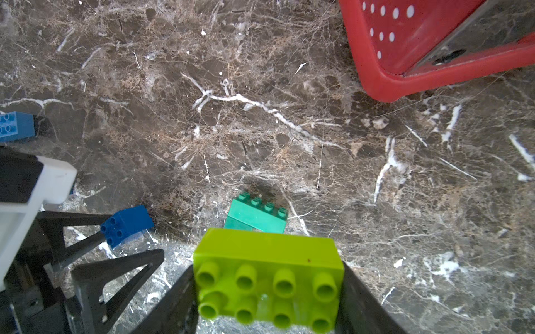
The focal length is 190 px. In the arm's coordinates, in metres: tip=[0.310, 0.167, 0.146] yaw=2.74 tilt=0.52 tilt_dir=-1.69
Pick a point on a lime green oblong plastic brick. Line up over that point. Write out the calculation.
Lime green oblong plastic brick: at (277, 275)
Where the gripper would land: (268, 272)
Gap right in the picture ≈ 0.007 m
Gap up in the picture ≈ 0.009 m
Picture right, in the arm's axes = (cos(yaw), sin(yaw)) = (cos(2.74), sin(2.74)) = (-0.920, 0.391)
Picture up, in the arm's axes = (-sin(yaw), cos(yaw)) = (-0.391, -0.920)
Move = gap right × picture right + gap up × picture up = 0.007 × (-0.920, 0.391) + 0.009 × (-0.391, -0.920) = (-0.010, -0.006) m
Goal = tip + move = (0.310, 0.167) + (-0.010, -0.006) = (0.300, 0.161) m
Distance to move = √((-0.010)² + (-0.006)²) = 0.012 m
Lined up before the move (within 0.02 m)? 0.012 < 0.02, so yes
